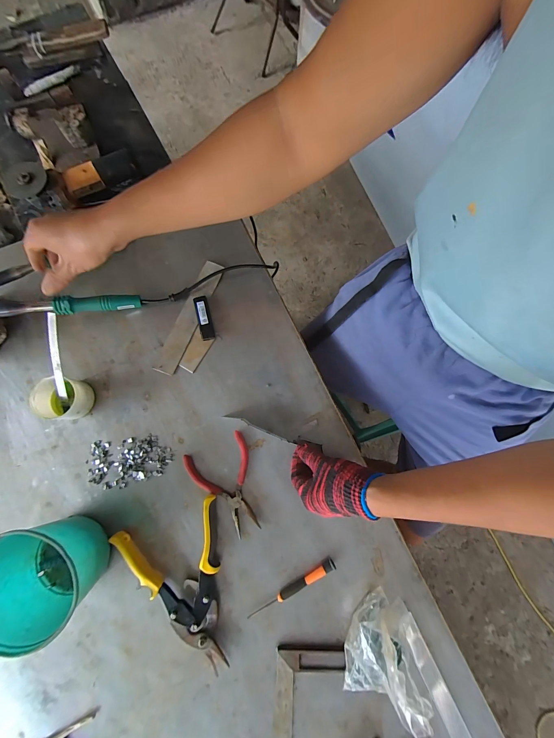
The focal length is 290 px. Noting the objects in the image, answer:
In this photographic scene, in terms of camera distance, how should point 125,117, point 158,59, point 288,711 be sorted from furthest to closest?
point 158,59, point 125,117, point 288,711

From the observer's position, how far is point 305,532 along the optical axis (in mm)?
450

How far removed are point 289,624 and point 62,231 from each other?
2.004 feet

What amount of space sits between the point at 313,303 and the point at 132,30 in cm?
190.8

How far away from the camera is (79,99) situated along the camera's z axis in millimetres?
726

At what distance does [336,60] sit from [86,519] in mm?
613

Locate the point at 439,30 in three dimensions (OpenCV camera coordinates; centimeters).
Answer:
(10.4, -21.5, 18.5)

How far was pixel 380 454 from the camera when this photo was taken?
122.2 centimetres

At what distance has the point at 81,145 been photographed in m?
0.748

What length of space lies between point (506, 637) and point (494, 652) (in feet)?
0.242

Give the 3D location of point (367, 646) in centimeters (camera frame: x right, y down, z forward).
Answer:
(11.7, 36.2, 37.9)

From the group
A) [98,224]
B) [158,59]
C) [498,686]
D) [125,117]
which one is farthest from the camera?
[158,59]

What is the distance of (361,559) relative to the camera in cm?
44.6

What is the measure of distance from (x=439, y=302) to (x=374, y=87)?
219mm

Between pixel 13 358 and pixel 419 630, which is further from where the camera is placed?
pixel 13 358

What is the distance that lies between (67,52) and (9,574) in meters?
1.231

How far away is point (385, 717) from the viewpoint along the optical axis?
1.360ft

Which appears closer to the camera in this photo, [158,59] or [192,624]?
[192,624]

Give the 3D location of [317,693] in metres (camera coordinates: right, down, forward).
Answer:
(0.057, 0.460, 0.413)

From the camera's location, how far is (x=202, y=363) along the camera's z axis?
499 millimetres

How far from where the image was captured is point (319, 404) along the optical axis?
1.618 feet

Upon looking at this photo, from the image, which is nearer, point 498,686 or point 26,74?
point 26,74

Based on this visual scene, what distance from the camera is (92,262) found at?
0.365 metres
